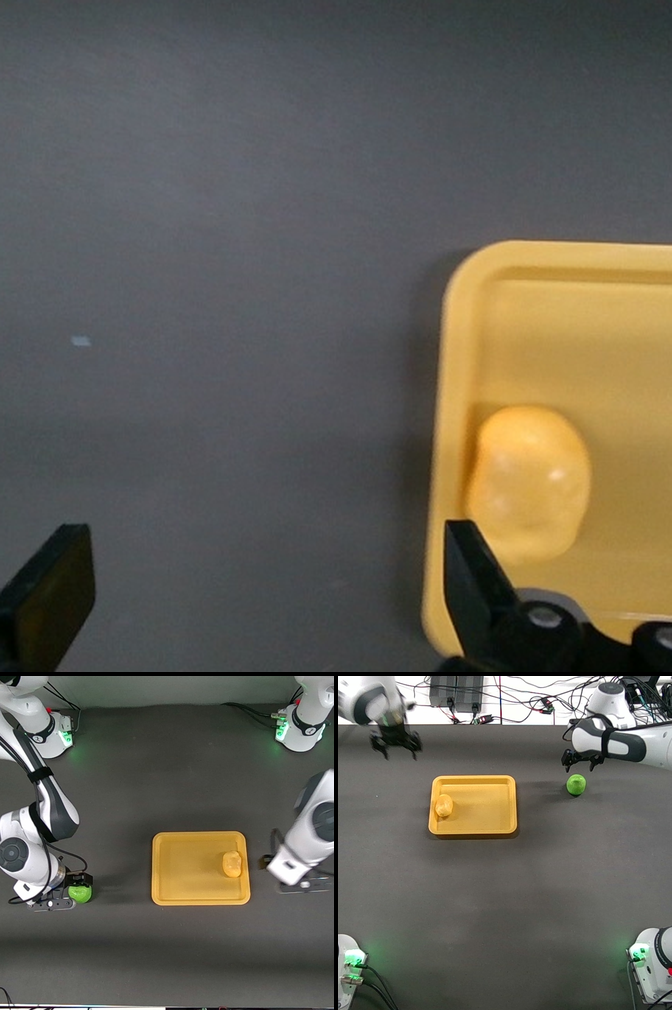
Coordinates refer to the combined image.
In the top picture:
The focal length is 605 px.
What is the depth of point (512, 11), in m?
0.335
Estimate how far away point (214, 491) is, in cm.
40.4
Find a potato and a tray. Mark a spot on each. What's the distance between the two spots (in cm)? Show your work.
Potato: at (527, 482), depth ≈ 32.5 cm
Tray: at (647, 312), depth ≈ 35.3 cm
Gap in the image plane ≈ 12.4 cm
Depth gap = 35.3 - 32.5 = 2.8 cm
Distance = √(gap in the image plane² + depth gap²) = √(12.4² + 2.8²) = 12.7 cm
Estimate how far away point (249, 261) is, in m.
0.374
